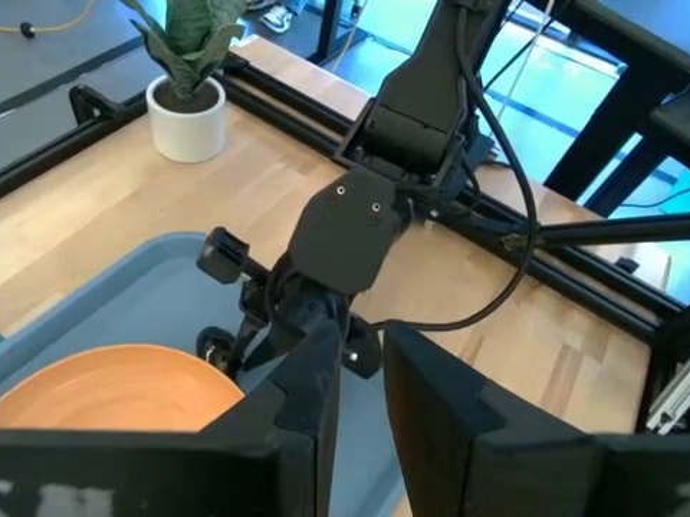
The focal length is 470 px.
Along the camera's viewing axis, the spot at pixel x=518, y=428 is 0.061 meters out.
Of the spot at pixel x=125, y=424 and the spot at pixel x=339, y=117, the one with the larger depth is the spot at pixel x=339, y=117.
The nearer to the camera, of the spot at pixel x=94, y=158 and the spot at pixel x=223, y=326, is the spot at pixel x=223, y=326.
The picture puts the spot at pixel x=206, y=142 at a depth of 0.593 meters.
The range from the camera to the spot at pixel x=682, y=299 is 0.631 meters.
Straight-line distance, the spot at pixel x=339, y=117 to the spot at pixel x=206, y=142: 0.209 meters.
